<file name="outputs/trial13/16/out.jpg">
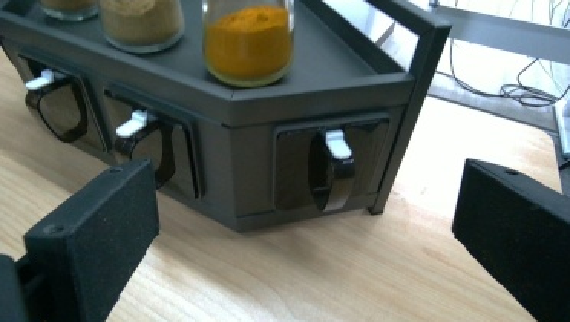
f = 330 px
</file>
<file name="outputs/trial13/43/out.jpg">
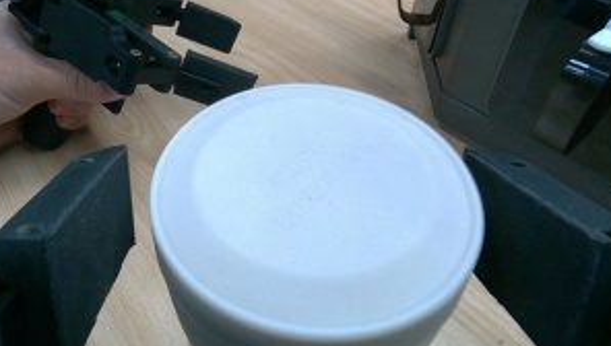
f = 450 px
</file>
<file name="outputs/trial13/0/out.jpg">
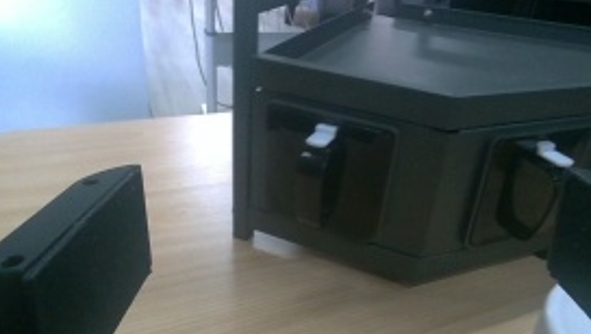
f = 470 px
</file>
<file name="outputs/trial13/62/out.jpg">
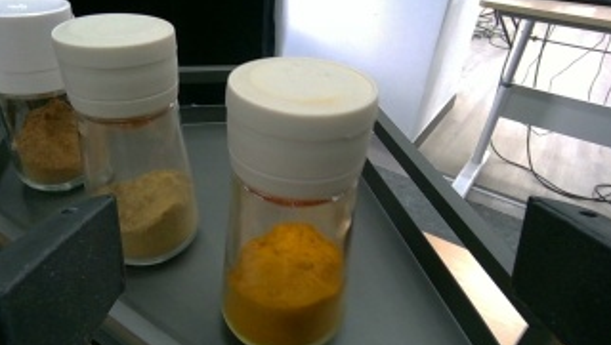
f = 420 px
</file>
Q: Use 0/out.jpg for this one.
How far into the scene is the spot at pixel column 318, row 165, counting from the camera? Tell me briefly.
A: Somewhere near 20.7 centimetres.
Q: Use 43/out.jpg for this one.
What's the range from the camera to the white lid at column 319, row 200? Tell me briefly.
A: Roughly 5.4 centimetres.
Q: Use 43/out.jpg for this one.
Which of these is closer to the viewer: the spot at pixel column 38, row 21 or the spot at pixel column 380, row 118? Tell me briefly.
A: The spot at pixel column 380, row 118, it seems.
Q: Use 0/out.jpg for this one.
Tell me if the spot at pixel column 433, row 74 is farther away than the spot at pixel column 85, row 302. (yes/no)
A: Yes.
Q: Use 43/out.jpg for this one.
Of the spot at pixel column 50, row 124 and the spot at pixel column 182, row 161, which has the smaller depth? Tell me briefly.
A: Looks like the spot at pixel column 182, row 161.
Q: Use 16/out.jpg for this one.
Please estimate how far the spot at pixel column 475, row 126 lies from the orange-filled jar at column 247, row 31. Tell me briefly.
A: Somewhere around 31.0 centimetres.
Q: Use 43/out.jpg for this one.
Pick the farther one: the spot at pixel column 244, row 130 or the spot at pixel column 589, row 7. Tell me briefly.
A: Farther: the spot at pixel column 589, row 7
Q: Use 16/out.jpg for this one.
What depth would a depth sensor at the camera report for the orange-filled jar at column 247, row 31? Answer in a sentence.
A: I'd estimate 18.5 centimetres.
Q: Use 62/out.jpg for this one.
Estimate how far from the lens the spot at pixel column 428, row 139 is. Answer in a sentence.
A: It's roughly 218.0 centimetres from the lens.
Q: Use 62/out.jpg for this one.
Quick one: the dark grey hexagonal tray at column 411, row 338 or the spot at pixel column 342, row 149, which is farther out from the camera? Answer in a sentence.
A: The dark grey hexagonal tray at column 411, row 338 is further.
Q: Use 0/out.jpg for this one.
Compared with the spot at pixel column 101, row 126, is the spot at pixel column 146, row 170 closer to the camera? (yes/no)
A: Yes.
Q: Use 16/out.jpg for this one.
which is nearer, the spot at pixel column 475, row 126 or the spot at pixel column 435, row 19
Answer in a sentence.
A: The spot at pixel column 435, row 19 is the nearer one.
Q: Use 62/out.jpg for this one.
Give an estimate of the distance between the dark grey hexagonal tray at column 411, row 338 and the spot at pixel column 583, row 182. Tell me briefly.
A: Roughly 205.9 centimetres in a straight line.
